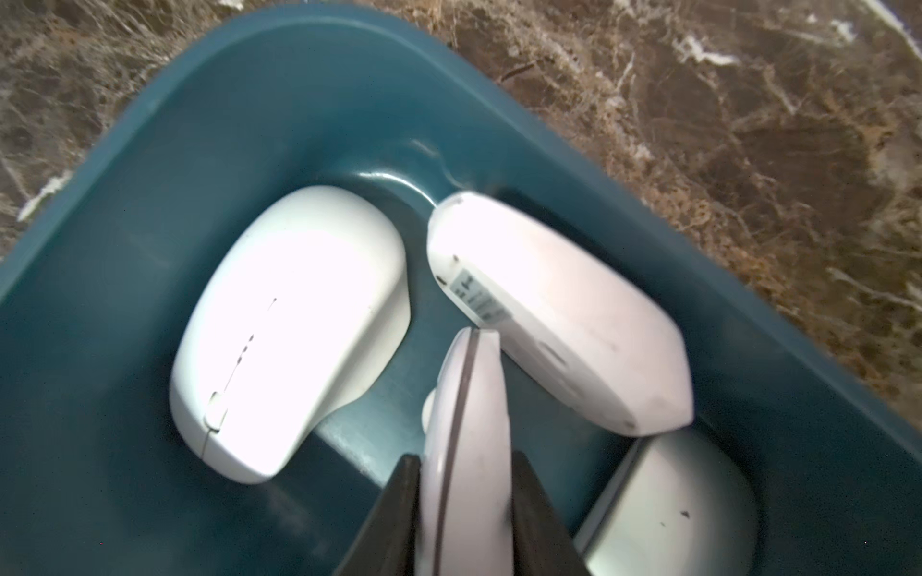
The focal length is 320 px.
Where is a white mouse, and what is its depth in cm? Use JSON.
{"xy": [299, 320], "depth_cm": 10.7}
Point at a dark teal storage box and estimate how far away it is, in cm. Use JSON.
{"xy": [312, 94], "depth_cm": 10.0}
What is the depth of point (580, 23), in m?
0.15
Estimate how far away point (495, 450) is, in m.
0.07
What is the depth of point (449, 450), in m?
0.07
